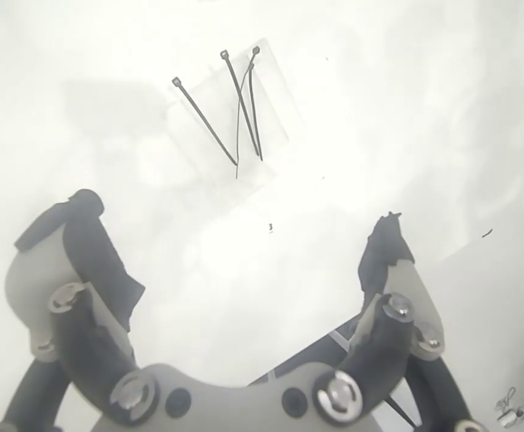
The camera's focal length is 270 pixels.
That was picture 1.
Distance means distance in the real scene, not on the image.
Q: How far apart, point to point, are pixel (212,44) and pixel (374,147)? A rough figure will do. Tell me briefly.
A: From pixel (212,44) to pixel (374,147) it is 20 centimeters.
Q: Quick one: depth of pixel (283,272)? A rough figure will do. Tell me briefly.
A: Pixel (283,272) sits 33 centimeters from the camera.
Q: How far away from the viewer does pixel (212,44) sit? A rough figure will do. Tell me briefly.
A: The image puts pixel (212,44) at a depth of 21 centimeters.
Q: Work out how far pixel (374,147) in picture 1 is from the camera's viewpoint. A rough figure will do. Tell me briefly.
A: Pixel (374,147) in picture 1 is at a depth of 30 centimeters.
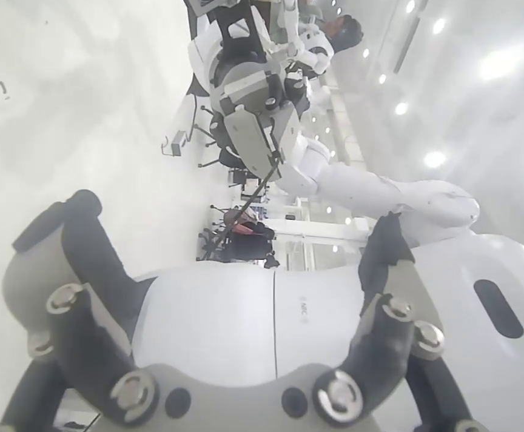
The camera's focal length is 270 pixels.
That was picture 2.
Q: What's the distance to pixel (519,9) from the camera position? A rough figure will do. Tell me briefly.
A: Along the camera's viewing axis, pixel (519,9) is 359 centimeters out.
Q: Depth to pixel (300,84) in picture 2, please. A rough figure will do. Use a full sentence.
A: The distance between the lens and pixel (300,84) in picture 2 is 22 centimeters.
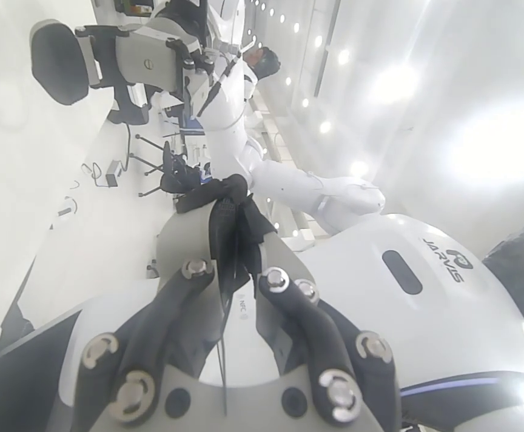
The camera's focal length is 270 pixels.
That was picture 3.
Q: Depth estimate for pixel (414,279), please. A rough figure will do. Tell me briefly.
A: Pixel (414,279) sits 38 centimeters from the camera.
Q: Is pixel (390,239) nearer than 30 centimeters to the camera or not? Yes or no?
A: no
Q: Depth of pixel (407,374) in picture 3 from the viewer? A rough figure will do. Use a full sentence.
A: The z-distance from the camera to pixel (407,374) in picture 3 is 34 centimeters.
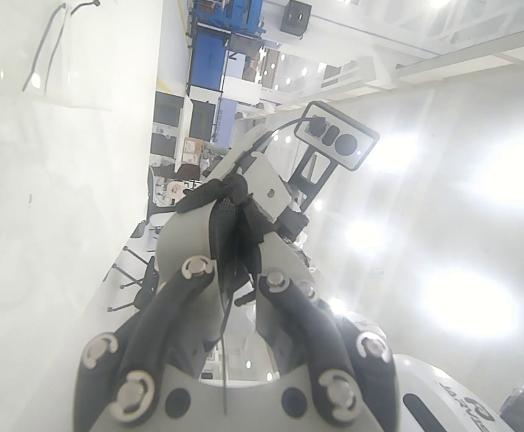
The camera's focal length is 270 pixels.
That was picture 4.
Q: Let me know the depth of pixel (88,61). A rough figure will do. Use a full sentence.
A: Relative to the camera, pixel (88,61) sits at a depth of 28 centimeters.
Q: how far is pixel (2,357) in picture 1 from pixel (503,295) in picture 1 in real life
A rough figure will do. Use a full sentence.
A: Between pixel (503,295) in picture 1 and pixel (2,357) in picture 1, the distance is 259 centimeters.
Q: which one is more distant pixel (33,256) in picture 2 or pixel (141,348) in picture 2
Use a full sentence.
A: Between pixel (33,256) in picture 2 and pixel (141,348) in picture 2, the greater distance from the camera belongs to pixel (141,348) in picture 2.
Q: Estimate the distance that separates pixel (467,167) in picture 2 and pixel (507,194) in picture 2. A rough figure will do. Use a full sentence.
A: A string stretched from pixel (467,167) in picture 2 to pixel (507,194) in picture 2 would measure 65 centimeters.
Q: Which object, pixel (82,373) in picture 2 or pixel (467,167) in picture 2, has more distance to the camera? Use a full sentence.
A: Given pixel (82,373) in picture 2 and pixel (467,167) in picture 2, the farther one from the lens is pixel (467,167) in picture 2.
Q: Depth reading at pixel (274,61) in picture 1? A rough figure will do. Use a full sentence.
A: Pixel (274,61) in picture 1 has a depth from the camera of 23 centimeters.
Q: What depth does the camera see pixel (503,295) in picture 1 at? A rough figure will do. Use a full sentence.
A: From where the picture was taken, pixel (503,295) in picture 1 is about 198 centimeters away.
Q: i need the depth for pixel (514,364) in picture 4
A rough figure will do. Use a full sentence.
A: The distance from the camera to pixel (514,364) in picture 4 is 334 centimeters.
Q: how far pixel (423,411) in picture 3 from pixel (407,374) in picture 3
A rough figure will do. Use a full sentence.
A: Taking depth into account, pixel (423,411) in picture 3 and pixel (407,374) in picture 3 are 6 centimeters apart.
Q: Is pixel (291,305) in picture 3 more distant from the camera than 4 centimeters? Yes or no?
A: yes
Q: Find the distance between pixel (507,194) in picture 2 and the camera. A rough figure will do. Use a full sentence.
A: The z-distance from the camera to pixel (507,194) in picture 2 is 385 centimeters.
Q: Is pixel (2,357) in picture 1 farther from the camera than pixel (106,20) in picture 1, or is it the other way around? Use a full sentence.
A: Between pixel (106,20) in picture 1 and pixel (2,357) in picture 1, the one that lies farther from the camera is pixel (2,357) in picture 1.
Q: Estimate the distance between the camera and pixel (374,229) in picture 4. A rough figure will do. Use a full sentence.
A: In camera coordinates, pixel (374,229) in picture 4 has a depth of 502 centimeters.
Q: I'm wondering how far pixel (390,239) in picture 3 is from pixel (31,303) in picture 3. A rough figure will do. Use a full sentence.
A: Taking depth into account, pixel (31,303) in picture 3 and pixel (390,239) in picture 3 are 167 centimeters apart.
